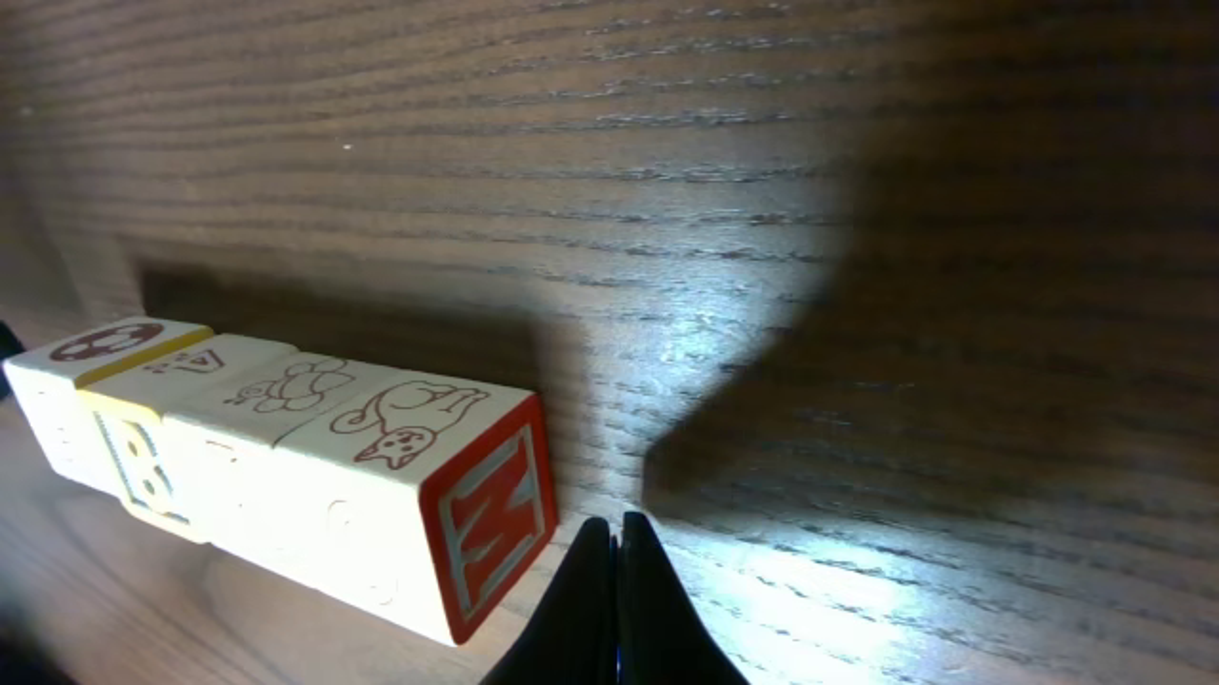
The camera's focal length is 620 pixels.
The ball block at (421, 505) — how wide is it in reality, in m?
~0.040m
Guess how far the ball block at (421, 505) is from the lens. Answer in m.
~0.083m
